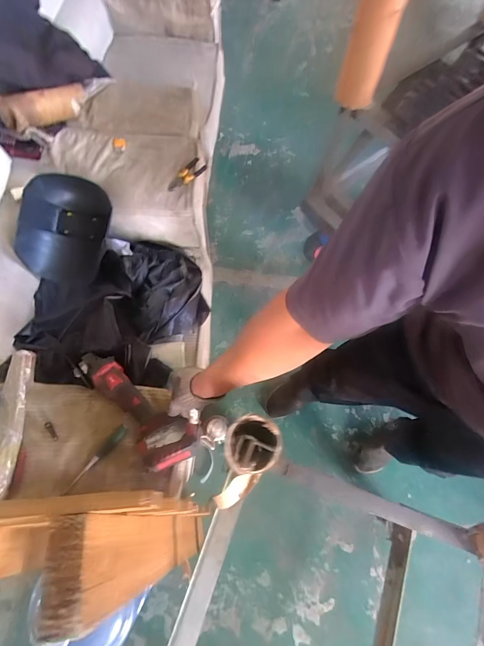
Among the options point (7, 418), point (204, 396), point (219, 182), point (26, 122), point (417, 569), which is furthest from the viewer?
point (219, 182)

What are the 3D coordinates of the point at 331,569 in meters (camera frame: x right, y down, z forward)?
(0.317, 0.870, 1.134)

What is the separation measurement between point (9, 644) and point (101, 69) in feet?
6.34

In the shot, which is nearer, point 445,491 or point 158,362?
point 158,362

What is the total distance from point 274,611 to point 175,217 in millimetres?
1343

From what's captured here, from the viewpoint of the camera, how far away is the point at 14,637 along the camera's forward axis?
1020mm

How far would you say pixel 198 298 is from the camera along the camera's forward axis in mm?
1042

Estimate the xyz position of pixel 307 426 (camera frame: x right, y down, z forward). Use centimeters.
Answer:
(26.5, 42.1, 129.9)

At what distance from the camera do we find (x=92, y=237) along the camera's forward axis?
1.00 meters

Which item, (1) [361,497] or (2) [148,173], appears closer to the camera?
(1) [361,497]

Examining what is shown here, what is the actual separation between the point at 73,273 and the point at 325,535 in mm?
1269

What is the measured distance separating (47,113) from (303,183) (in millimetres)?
1205

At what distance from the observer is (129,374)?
0.84 m

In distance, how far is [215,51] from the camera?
1413 mm

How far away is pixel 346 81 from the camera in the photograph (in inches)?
28.43

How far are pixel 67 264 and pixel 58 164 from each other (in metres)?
0.31

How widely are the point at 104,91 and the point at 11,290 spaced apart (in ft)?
2.43

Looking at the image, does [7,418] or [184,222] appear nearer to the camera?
[7,418]

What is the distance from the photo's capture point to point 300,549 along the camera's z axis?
3.818 feet

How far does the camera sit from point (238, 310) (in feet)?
4.88

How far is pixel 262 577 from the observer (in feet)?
3.67

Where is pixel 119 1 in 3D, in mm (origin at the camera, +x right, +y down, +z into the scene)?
(-470, -1236, 1237)

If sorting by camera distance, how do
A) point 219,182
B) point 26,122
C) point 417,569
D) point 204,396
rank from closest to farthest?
point 204,396 → point 26,122 → point 417,569 → point 219,182
